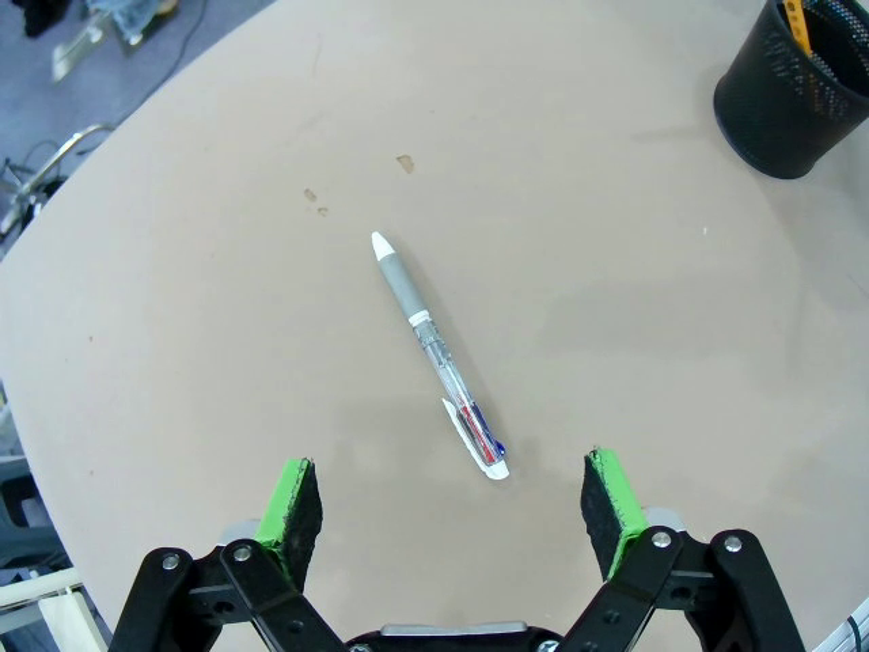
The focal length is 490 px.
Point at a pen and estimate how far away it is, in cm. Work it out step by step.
Location: (435, 351)
Endpoints: (370, 238), (502, 479)
Size in the image = sqrt((502 - 370)**2 + (479 - 238)**2) = 275 px
Real size ~ 14.0 cm
Depth = focal length * real size / size in the image = 490 * 14.0 / 275 = 24.9 cm
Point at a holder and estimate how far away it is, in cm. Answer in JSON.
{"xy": [794, 88], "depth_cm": 16.4}
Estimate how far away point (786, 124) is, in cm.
18.8
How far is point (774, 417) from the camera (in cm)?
22.0
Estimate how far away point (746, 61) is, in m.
0.19
